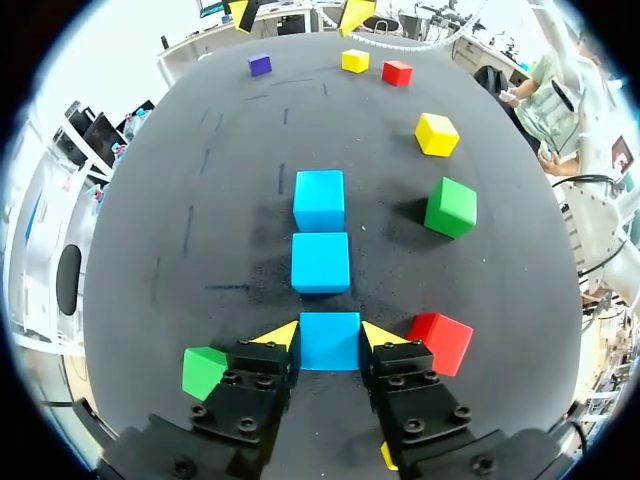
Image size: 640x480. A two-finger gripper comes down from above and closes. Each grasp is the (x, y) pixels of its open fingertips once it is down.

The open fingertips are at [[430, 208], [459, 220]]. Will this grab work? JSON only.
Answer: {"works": false, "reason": "too_narrow"}

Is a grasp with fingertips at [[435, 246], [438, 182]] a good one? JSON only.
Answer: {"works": true}

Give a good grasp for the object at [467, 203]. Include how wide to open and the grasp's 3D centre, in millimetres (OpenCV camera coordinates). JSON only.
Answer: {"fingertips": [[405, 193], [480, 234]], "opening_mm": 71, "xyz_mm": [89, -23, 143]}

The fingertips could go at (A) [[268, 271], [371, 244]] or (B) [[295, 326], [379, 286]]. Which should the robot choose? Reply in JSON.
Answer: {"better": "A", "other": "slips"}

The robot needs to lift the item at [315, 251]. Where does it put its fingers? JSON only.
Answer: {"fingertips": [[281, 269], [362, 268]]}

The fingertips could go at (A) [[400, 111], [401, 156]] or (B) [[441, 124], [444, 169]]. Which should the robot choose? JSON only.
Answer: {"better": "B", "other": "misses"}

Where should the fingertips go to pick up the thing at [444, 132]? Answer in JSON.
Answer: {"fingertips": [[404, 137], [458, 144]]}

